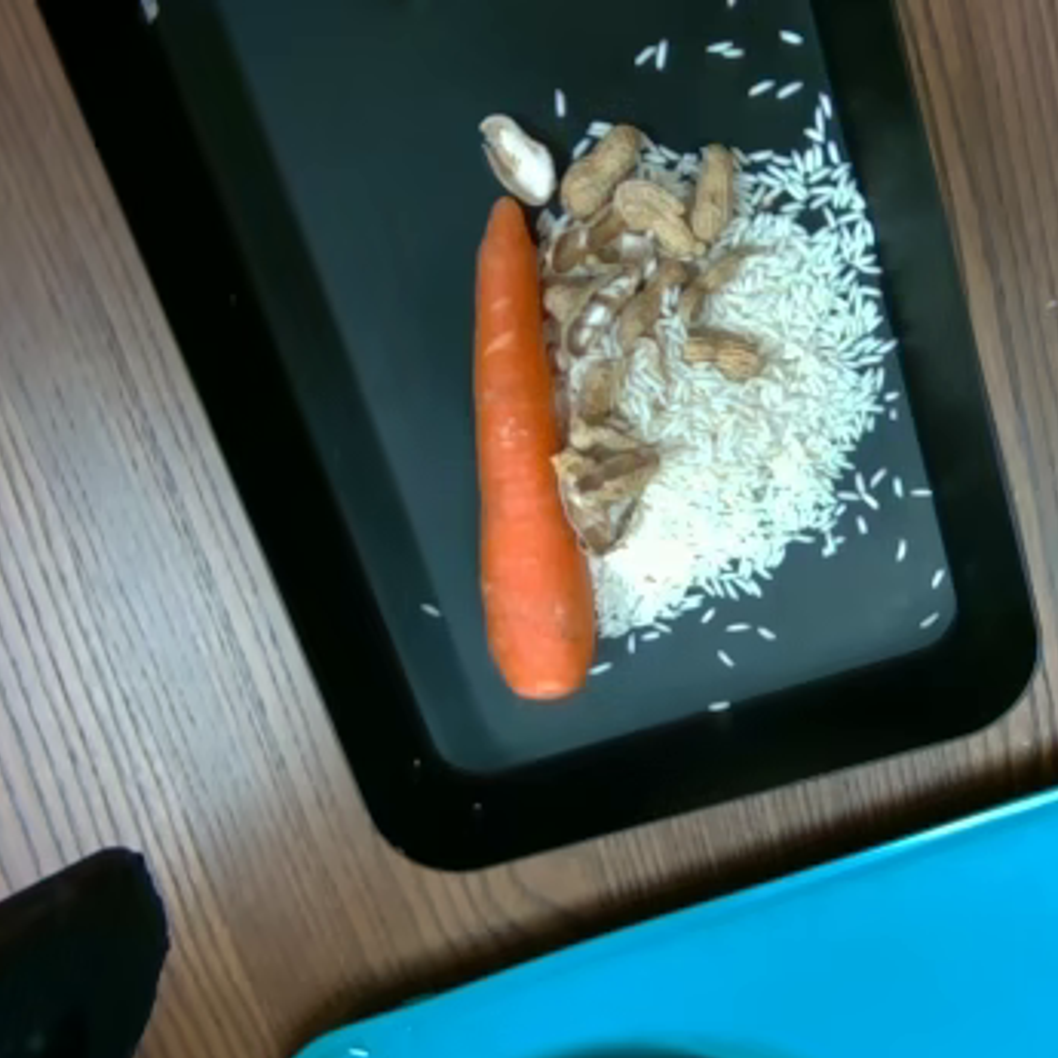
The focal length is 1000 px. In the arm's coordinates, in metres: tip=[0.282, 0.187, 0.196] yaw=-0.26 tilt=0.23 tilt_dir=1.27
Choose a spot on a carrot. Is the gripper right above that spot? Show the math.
Carrot: pixel (535, 581)
Spot straight below the gripper: (630, 532)
Error right in the image ≈ -0.026 m
Error up in the image ≈ -0.013 m
Image right, in the arm's axes = (cos(yaw), sin(yaw)) = (cos(-0.26), sin(-0.26)) = (0.966, -0.257)
Image up, in the arm's axes = (-sin(yaw), cos(yaw)) = (0.257, 0.966)
Move = error right × image right + error up × image up = -0.026 × (0.966, -0.257) + (-0.013) × (0.257, 0.966) = (-0.028, -0.006) m
Target = tip + move = (0.282, 0.187) + (-0.028, -0.006) = (0.254, 0.181) m
Length of the move = √((-0.028)² + (-0.006)²) = 0.029 m
Lined up (within 0.02 m)? 0.029 ≥ 0.02, so no
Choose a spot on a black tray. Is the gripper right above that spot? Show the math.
Black tray: pixel (271, 105)
Spot straight below the gripper: (630, 532)
Error right in the image ≈ -0.097 m
Error up in the image ≈ 0.111 m
Image right, in the arm's axes = (cos(yaw), sin(yaw)) = (cos(-0.26), sin(-0.26)) = (0.966, -0.257)
Image up, in the arm's axes = (-sin(yaw), cos(yaw)) = (0.257, 0.966)
Move = error right × image right + error up × image up = -0.097 × (0.966, -0.257) + 0.111 × (0.257, 0.966) = (-0.065, 0.132) m
Target = tip + move = (0.282, 0.187) + (-0.065, 0.132) = (0.217, 0.319) m
Length of the move = √((-0.065)² + 0.132²) = 0.147 m
Lined up (within 0.02 m)? 0.147 ≥ 0.02, so no
